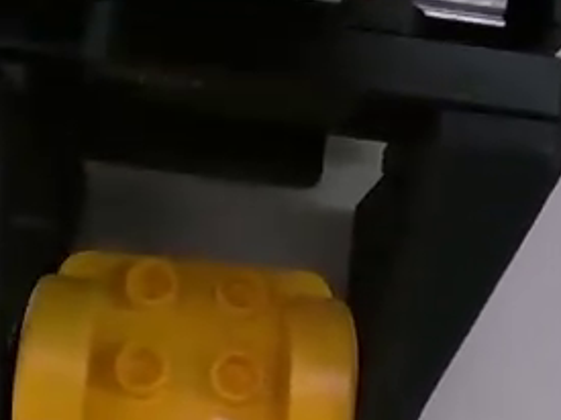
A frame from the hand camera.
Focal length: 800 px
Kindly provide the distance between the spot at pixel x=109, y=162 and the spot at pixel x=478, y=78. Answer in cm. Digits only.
9.3

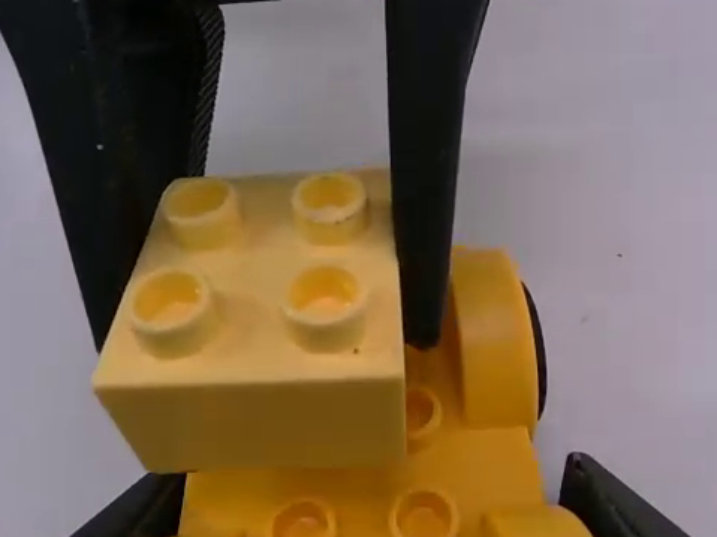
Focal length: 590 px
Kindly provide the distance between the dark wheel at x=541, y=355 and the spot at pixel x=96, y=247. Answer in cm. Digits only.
6.9

